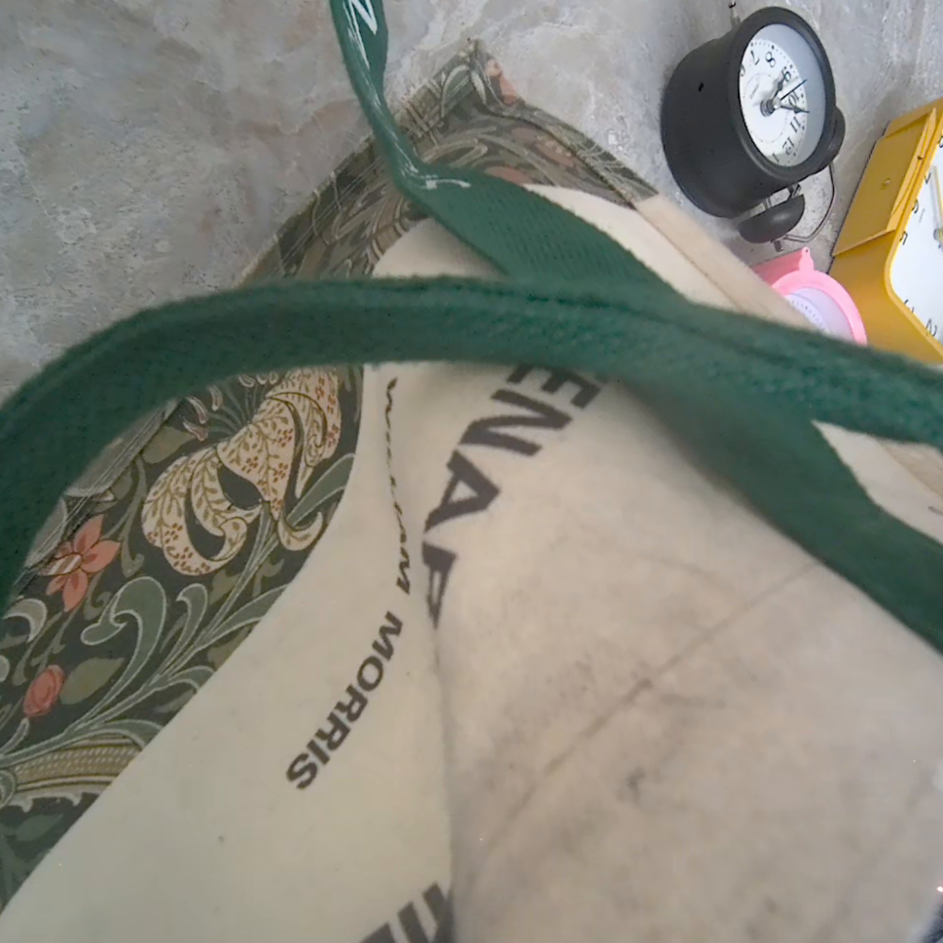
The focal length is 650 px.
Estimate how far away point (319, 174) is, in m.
0.292
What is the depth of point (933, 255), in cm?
47.0
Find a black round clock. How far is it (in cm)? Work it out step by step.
Position in the image: (748, 103)
Opposite edges: (669, 164), (829, 65)
Apparent size = √((829 − 669)² + (164 − 65)²) = 188 px
Physical size ≈ 10.9 cm
Distance from the camera = focal length × physical size / apparent size = 650 × 10.9 / 188 = 37.7 cm
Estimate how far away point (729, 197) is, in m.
0.382
